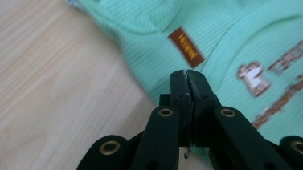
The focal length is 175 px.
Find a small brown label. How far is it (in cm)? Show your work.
Location: (186, 52)
Endpoints: (174, 31), (199, 64)
Apparent size = sqrt((199 - 174)^2 + (64 - 31)^2) = 41 px
Physical size: about 2.6 cm
Depth = focal length * physical size / apparent size = 175 * 2.6 / 41 = 11.1 cm
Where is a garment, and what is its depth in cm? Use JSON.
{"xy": [257, 29], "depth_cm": 11.6}
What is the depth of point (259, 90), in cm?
11.9
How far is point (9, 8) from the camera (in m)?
0.138
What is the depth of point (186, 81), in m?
0.088
